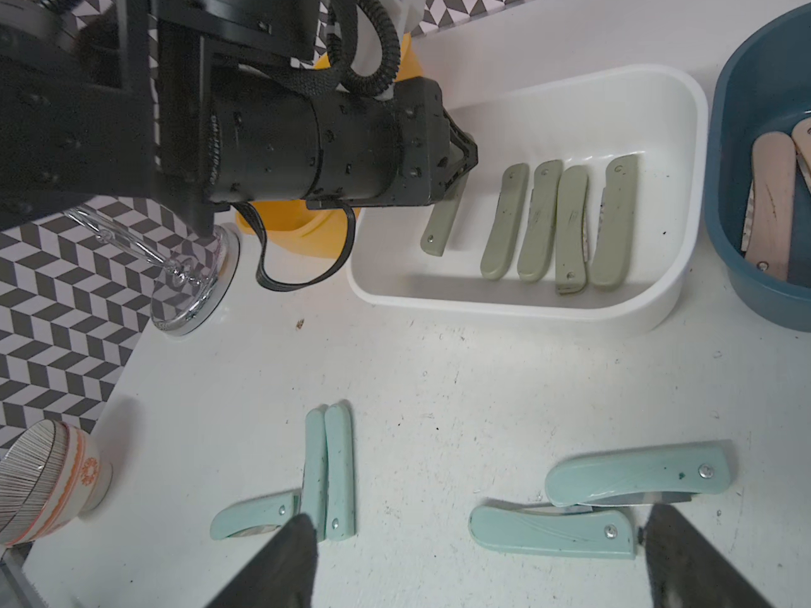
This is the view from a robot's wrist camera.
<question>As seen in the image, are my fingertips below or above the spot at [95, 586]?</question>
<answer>Above.</answer>
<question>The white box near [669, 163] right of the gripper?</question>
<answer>Yes.</answer>
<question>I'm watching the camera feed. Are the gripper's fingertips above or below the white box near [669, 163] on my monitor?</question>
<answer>Below.</answer>
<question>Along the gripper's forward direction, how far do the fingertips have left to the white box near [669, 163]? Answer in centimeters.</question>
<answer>About 24.7cm.</answer>
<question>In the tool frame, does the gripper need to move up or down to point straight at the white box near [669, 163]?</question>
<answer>Up.</answer>
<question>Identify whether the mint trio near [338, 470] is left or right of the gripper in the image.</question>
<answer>Left.</answer>
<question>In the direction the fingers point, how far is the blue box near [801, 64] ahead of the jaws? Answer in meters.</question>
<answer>About 0.212m.</answer>
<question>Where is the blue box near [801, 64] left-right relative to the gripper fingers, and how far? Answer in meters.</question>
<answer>Right 0.198m.</answer>
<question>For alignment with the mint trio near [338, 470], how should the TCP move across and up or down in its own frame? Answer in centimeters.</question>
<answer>Left 8.6cm; down 16.8cm.</answer>
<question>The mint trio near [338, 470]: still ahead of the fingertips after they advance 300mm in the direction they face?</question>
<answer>No.</answer>
